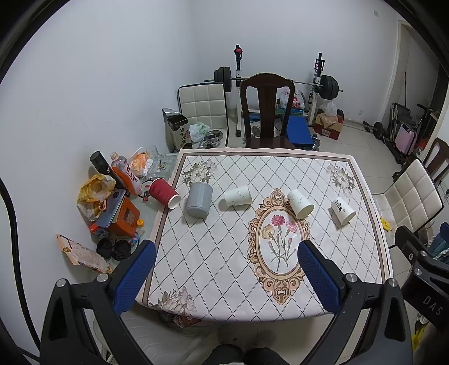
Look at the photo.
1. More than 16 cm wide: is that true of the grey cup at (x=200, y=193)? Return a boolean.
false
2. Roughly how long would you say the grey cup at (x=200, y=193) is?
about 11.8 cm
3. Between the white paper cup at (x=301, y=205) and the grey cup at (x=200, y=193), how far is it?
about 33.4 cm
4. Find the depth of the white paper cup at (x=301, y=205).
about 51.3 cm
